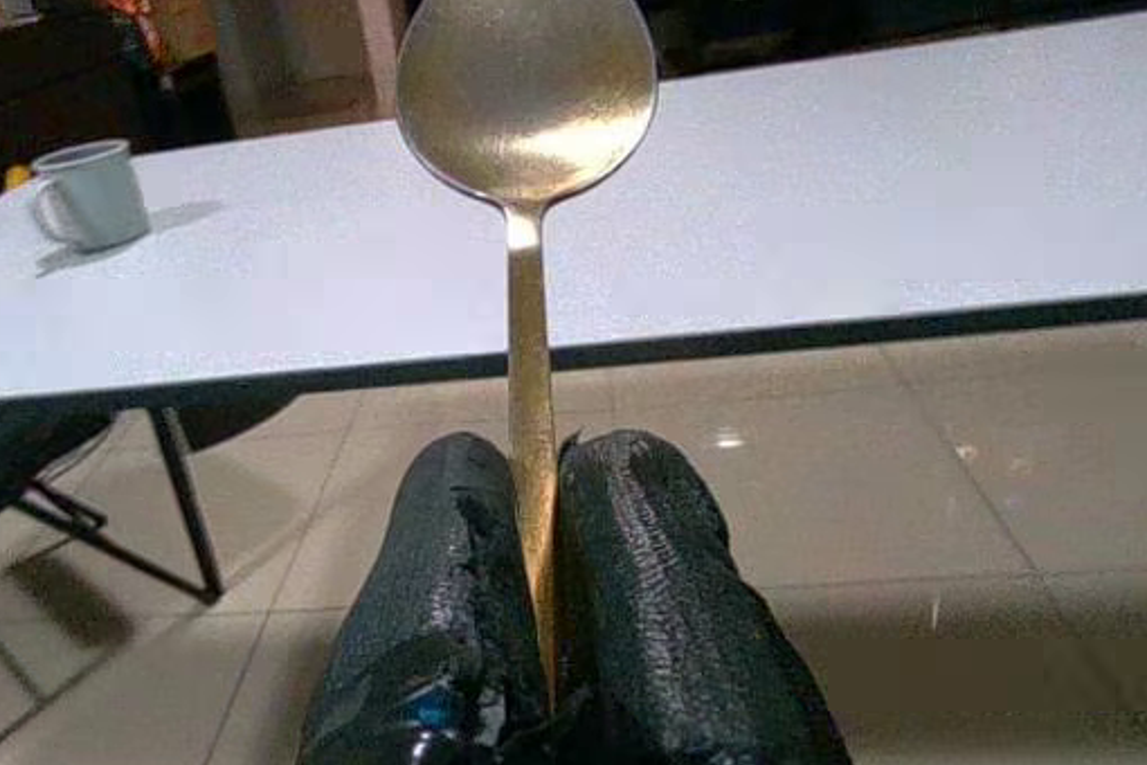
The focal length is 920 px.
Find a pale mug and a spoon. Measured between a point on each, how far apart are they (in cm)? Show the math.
Pale mug: at (91, 208), depth ≈ 75.6 cm
Spoon: at (525, 61), depth ≈ 13.8 cm
Offset across the image ≈ 33.3 cm
Depth offset = 75.6 - 13.8 = 61.8 cm
Straight-line distance = √(offset across the image² + depth offset²) = √(33.3² + 61.8²) = 70.2 cm
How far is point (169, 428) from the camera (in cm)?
125.5
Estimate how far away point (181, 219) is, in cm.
83.4
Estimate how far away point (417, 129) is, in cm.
13.8
